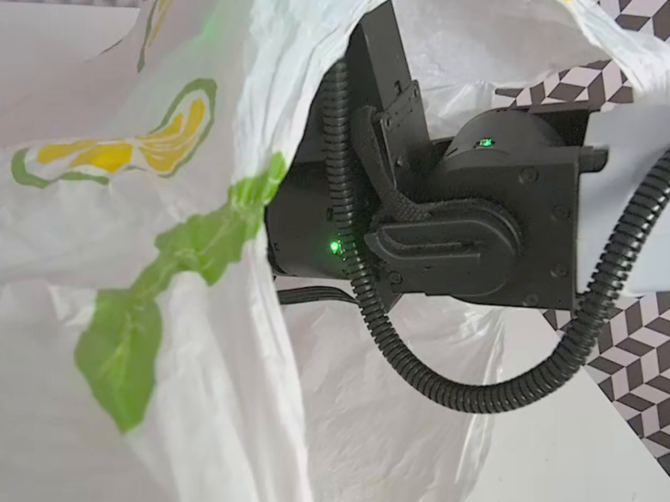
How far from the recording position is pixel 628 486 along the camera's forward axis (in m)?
0.556

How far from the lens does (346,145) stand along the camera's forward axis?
0.727ft

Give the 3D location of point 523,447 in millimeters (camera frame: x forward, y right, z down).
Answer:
(513, 166, 165)

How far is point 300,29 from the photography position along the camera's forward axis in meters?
0.136

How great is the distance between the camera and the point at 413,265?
0.749 feet

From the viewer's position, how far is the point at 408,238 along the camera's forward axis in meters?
0.227

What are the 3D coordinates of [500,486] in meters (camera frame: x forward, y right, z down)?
(0.471, 0.134, 0.182)

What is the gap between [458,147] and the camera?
0.786 ft

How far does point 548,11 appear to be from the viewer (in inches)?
8.28

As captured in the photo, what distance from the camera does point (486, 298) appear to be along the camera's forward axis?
9.15 inches

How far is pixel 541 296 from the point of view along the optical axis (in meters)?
0.223

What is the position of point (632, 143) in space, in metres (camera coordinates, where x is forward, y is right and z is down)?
(0.207, 0.102, -0.034)
